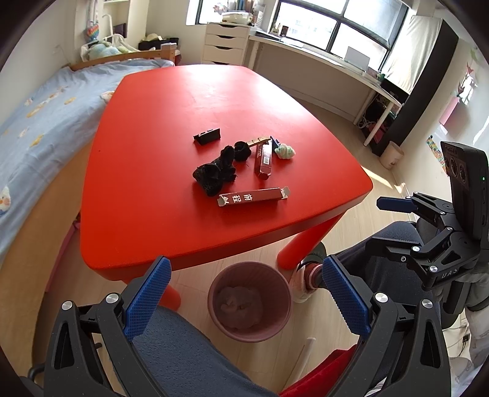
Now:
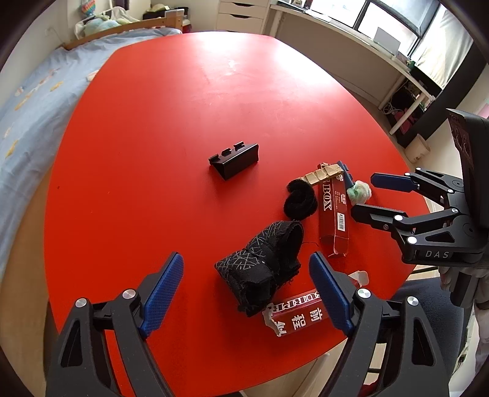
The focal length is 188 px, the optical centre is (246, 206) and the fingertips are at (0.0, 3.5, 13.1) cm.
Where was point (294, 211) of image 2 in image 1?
[236, 154]
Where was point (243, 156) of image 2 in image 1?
[211, 133]
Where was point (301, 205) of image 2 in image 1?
[240, 150]
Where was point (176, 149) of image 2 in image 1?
[175, 134]
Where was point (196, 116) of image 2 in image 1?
[186, 118]
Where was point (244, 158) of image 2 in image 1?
[212, 134]
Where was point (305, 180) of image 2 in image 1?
[245, 142]
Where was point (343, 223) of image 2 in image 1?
[267, 160]
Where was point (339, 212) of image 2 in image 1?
[265, 156]
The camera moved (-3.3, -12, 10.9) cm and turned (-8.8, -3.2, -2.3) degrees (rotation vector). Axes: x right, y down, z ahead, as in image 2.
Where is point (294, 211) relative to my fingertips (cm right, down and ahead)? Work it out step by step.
Same point in image 1: (236, 154)
Lens distortion: small
Without the rotation = (236, 154) rotated by (8.8, 3.2, 2.3) degrees = (249, 121)
Parallax in y = 121 - 211 = -90 px
Pixels from centre = 121 - 206 = -85 px
Depth = (focal length × move down - pixels from centre × move ahead) / parallax = (188 × (-12) - (-85) × 10.9) / (-90) = (-2256 - (-926.5)) / (-90) = -1329.5 / (-90) = 14.8 cm
Right of the camera = (x - centre x) × depth / focal length = (294 - 246) × 14.8 / 188 = 3.8 cm
Down from the camera = (y - centre y) × depth / focal length = (211 - 206) × 14.8 / 188 = 0.4 cm
Offset = (right, down, depth) - fingertips = (3.8, 0.4, 14.8) - (0.0, 3.5, 13.1) = (3.8, -3.1, 1.7) cm
Would closing now pinch that exact spot? no
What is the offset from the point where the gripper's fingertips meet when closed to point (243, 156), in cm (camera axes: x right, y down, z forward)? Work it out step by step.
Same point in image 1: (211, 133)
Lens distortion: too large to triangulate
Depth by eye ≈ 15.8 cm
Right of the camera ≈ -0.3 cm
Down from the camera ≈ -4.4 cm
Offset = (right, down, depth) - fingertips = (-0.3, -4.4, 15.8) - (0.0, 3.5, 13.1) = (-0.3, -7.9, 2.7) cm
Would closing now pinch that exact spot? no
